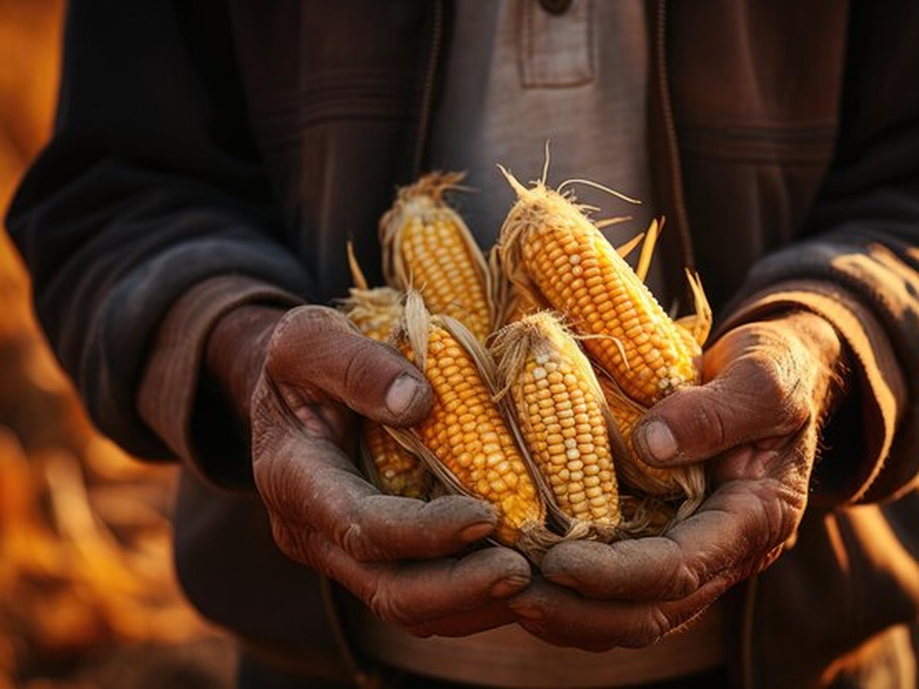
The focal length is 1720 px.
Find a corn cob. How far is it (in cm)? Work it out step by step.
Location: (468, 425)
Edge pixels: (408, 295), (525, 545)
Apparent span = √((525 - 408)² + (545 - 295)²) = 276 px
Physical span ≈ 10.8 cm
Distance = focal length · physical span / apparent span = 1720 · 10.8 / 276 = 67.3 cm
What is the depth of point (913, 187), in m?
0.807
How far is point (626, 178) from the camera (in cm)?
76.2
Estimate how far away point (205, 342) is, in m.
0.739
